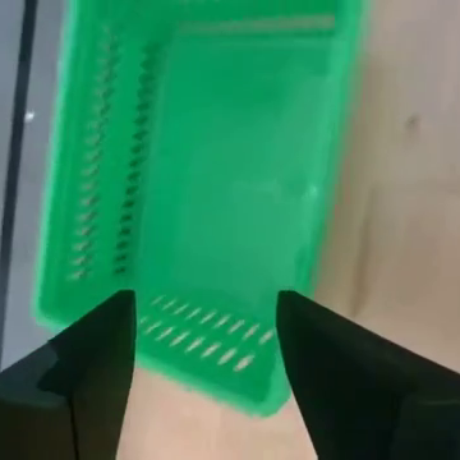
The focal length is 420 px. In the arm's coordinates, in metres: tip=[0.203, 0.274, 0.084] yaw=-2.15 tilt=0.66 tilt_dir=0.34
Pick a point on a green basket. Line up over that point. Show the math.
Green basket: pixel (203, 88)
Where the gripper would land: (304, 281)
Offset right in the picture ≈ -0.048 m
Offset up in the picture ≈ 0.095 m
Picture right, in the arm's axes = (cos(yaw), sin(yaw)) = (cos(-2.15), sin(-2.15)) = (-0.547, -0.837)
Picture up, in the arm's axes = (-sin(yaw), cos(yaw)) = (0.837, -0.547)
Move = offset right · picture right + offset up · picture up = -0.048 · (-0.547, -0.837) + 0.095 · (0.837, -0.547) = (0.106, -0.012) m
Target = tip + move = (0.203, 0.274) + (0.106, -0.012) = (0.309, 0.262) m
Distance to move = √(0.106² + (-0.012)²) = 0.107 m
Lined up before the move (within 0.02 m)? 0.107 ≥ 0.02, so no
